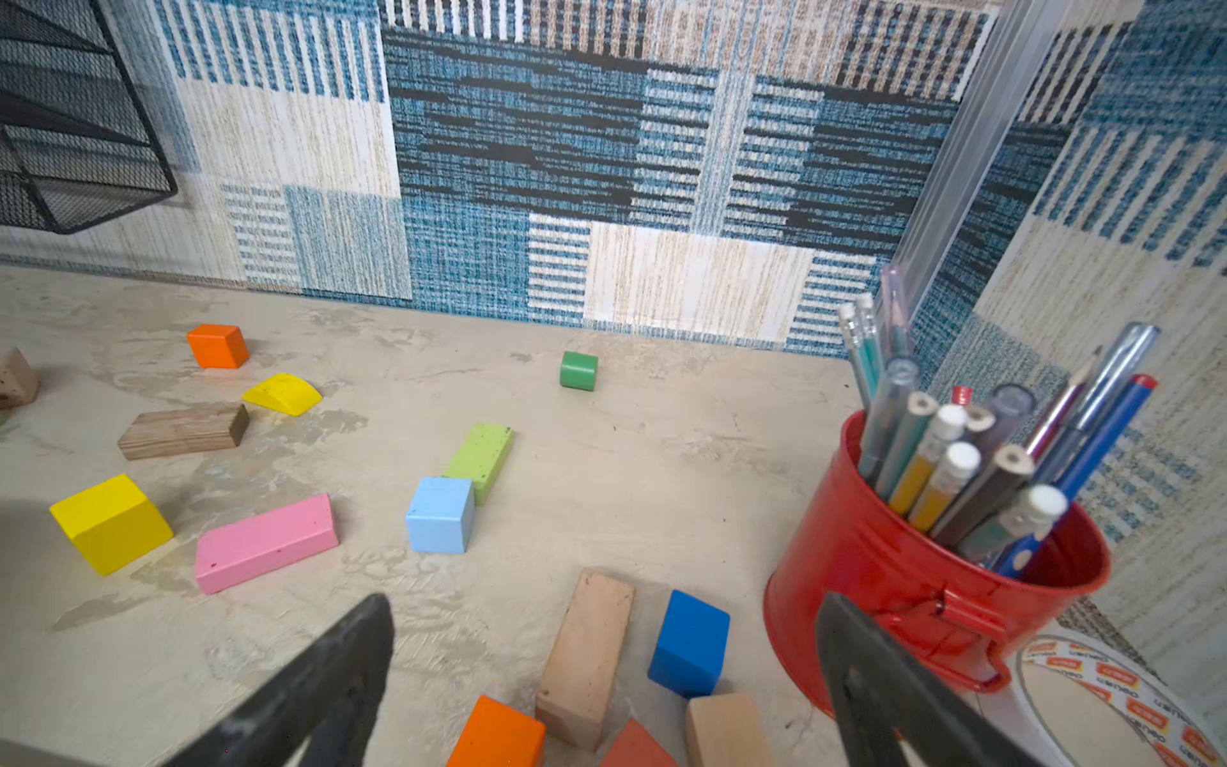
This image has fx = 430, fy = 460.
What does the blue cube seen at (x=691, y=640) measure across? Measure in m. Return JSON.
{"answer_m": 0.030}
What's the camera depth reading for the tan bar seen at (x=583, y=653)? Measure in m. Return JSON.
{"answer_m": 0.192}
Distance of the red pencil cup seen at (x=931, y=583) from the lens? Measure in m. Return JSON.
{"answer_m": 0.155}
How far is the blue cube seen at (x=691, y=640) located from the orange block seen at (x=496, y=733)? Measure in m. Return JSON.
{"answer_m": 0.090}
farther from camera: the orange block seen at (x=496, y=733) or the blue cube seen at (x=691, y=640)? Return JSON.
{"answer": "blue cube"}
